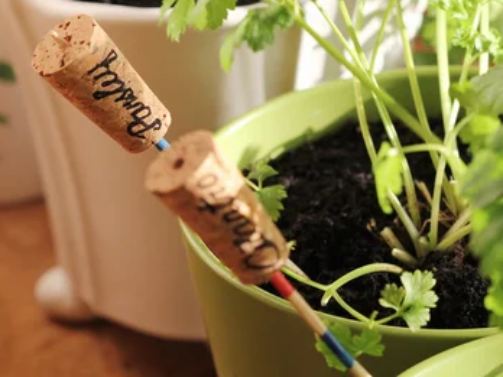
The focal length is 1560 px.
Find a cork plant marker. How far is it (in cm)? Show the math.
Location: (101, 83)
Edges: (49, 31), (162, 145)
Apparent span = √((162 - 49)² + (145 - 31)²) = 161 px
Physical span ≈ 4.4 cm
Depth = focal length × physical span / apparent span = 1560 × 4.4 / 161 = 42.6 cm
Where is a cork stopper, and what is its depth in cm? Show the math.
Location: (218, 207)
Edges: (169, 148), (273, 272)
Apparent span = √((273 - 169)² + (272 - 148)²) = 162 px
Physical span ≈ 4.2 cm
Depth = focal length × physical span / apparent span = 1560 × 4.2 / 162 = 40.4 cm
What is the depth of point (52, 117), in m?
0.62
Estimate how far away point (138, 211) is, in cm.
63.5
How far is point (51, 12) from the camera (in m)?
0.58
